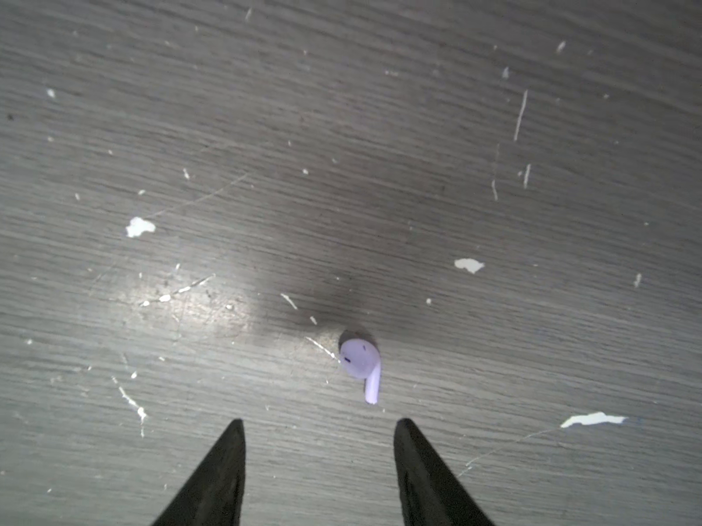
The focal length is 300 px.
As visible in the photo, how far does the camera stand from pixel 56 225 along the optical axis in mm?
103

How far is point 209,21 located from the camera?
3.78 inches

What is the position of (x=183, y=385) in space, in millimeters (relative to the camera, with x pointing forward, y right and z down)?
(126, -77, 52)

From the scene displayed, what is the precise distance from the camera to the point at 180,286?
115mm

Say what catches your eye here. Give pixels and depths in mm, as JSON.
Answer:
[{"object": "loose earbud", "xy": [359, 364], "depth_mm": 126}, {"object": "white flecks", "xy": [139, 227], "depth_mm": 108}]

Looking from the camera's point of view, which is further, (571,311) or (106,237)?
(571,311)

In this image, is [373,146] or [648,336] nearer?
[373,146]

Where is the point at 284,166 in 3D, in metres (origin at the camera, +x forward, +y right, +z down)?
(0.111, -0.026, -0.035)

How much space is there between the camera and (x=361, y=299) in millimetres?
129

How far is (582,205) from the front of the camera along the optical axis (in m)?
0.13

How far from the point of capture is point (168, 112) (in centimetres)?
10.0

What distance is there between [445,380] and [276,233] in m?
0.10

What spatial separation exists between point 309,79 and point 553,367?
0.539 ft

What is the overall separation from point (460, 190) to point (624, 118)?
0.221ft

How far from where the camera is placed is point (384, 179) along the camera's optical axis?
0.387 ft

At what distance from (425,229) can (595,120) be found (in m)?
0.07

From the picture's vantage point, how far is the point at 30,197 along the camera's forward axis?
0.325 ft
